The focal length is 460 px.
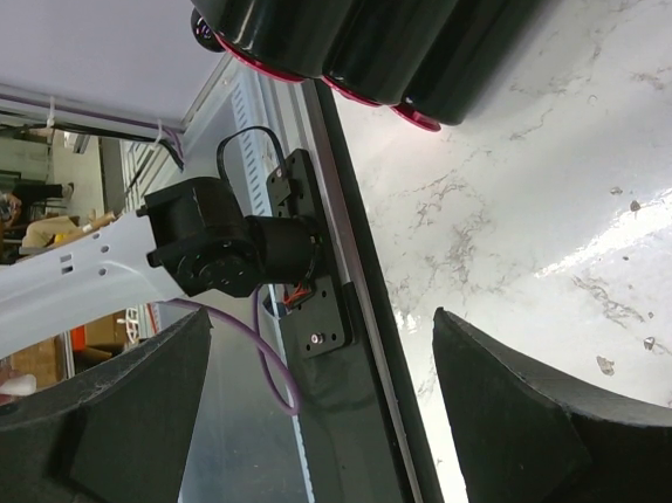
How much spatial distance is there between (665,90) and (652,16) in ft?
0.129

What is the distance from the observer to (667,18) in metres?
0.231

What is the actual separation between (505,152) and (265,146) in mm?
293

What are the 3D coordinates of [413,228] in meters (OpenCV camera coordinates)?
(0.060, -0.017, 0.354)

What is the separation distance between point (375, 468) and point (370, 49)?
313mm

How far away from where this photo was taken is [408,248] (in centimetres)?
35.7

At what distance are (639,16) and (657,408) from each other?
0.807 feet

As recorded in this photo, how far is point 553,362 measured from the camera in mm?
269

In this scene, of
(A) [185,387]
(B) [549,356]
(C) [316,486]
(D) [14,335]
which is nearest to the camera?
(A) [185,387]

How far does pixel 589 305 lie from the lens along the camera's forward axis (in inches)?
10.03

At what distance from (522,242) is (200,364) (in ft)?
0.718

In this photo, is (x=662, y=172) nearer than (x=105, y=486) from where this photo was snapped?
No

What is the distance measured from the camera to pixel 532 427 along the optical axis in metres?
0.079

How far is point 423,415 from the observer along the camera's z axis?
0.340 meters

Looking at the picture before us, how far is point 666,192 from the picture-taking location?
22.9 centimetres

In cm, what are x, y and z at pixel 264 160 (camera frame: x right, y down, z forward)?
(-8.1, -10.2, 51.7)

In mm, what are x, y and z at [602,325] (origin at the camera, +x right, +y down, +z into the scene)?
(145, 40, 249)

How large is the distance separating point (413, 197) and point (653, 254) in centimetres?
16.4

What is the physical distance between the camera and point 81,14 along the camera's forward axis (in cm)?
50.1

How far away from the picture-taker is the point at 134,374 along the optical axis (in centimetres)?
9.3

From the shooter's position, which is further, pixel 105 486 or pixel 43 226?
pixel 43 226

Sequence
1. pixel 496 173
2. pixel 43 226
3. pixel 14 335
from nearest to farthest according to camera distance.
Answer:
pixel 496 173 → pixel 14 335 → pixel 43 226

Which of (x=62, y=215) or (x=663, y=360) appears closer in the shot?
(x=663, y=360)
